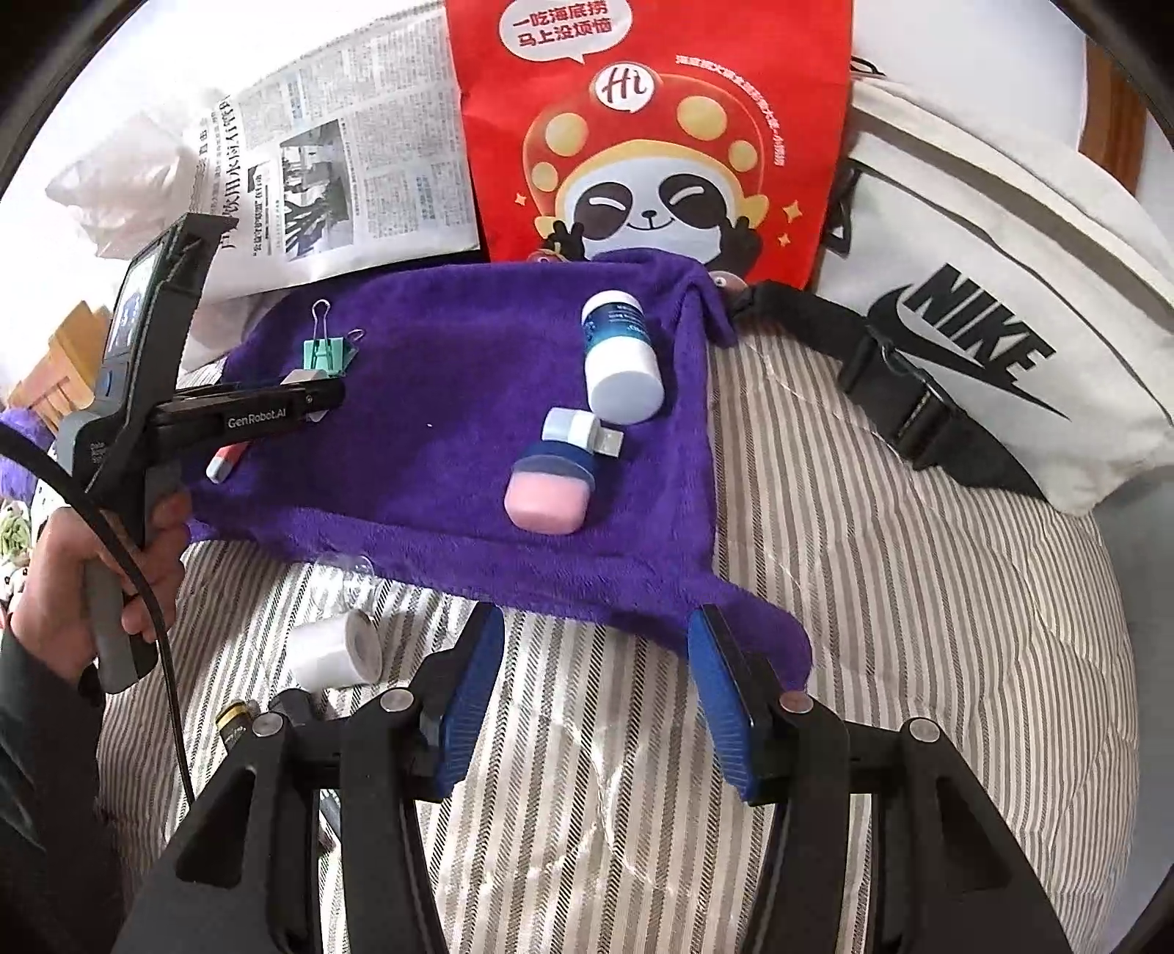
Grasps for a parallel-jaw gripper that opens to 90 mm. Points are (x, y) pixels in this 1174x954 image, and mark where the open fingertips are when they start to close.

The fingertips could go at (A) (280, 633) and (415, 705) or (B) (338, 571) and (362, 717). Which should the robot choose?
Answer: A

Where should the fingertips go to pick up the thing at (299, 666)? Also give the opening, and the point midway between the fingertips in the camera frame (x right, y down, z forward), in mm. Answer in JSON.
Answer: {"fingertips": [[335, 601], [338, 729]], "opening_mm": 57, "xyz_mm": [-108, 68, 156]}

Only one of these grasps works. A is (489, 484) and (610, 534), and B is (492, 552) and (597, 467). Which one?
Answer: A

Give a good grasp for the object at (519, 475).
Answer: [[507, 462], [622, 500]]

